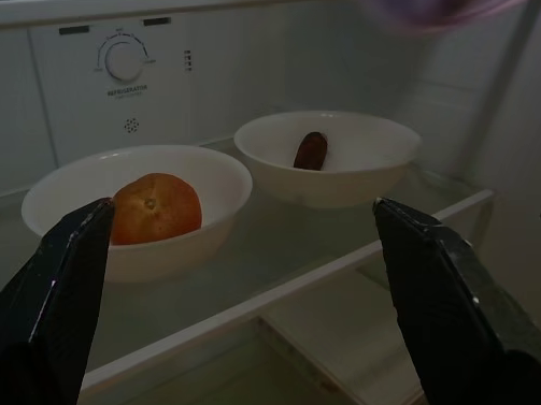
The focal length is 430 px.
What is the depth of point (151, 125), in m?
0.50
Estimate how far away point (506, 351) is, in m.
0.06
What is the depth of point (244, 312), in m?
0.26
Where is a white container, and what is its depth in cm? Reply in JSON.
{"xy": [372, 149], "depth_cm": 41.0}
